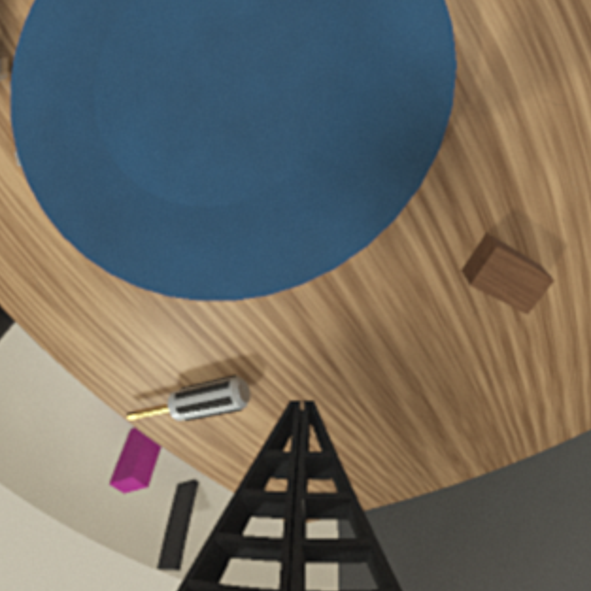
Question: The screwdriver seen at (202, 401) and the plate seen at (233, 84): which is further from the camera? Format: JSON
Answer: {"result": "screwdriver"}

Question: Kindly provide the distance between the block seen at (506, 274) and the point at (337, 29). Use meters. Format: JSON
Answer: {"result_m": 0.140}

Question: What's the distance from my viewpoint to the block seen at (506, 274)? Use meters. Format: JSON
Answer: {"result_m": 0.160}

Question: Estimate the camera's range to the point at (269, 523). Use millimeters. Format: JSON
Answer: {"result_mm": 2085}

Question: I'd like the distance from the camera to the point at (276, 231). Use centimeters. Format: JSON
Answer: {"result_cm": 16.9}

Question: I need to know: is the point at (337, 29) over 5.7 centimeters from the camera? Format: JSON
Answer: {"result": true}

